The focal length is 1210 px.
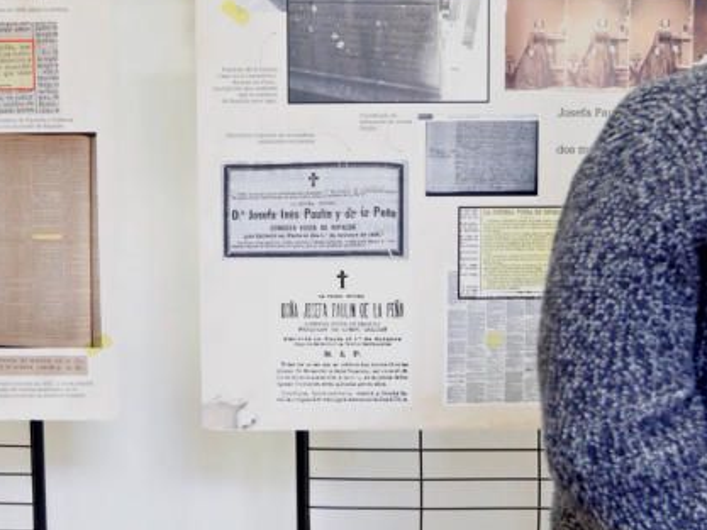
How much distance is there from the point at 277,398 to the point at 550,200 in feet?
1.69

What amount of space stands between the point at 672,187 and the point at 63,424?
1581mm

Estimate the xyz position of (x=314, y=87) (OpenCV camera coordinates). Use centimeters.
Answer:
(-6, -27, 181)

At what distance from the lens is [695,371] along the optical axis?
3.53 feet

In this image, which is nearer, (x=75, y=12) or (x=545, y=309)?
(x=545, y=309)

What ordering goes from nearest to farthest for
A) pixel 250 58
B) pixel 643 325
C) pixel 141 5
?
pixel 643 325 < pixel 250 58 < pixel 141 5

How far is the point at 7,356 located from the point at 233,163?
47 centimetres

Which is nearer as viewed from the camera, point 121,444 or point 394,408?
point 394,408

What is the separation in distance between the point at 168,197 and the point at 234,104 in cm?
49

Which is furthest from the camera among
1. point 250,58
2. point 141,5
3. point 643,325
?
point 141,5

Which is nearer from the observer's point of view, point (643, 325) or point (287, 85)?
point (643, 325)

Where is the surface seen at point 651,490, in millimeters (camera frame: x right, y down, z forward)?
(247, 187, 1013)

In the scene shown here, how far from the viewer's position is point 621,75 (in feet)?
6.00

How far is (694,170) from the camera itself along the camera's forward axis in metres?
1.02

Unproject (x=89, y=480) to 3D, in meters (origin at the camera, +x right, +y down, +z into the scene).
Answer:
(-0.52, 0.42, 2.33)

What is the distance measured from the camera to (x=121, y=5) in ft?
7.22

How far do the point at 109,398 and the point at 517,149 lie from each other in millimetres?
742

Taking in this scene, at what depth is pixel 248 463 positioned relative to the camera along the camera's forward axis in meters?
2.32

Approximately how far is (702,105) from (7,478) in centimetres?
171

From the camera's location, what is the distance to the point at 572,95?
182cm

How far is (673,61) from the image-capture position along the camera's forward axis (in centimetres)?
183

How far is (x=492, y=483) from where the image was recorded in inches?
90.9

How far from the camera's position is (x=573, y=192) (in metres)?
1.10
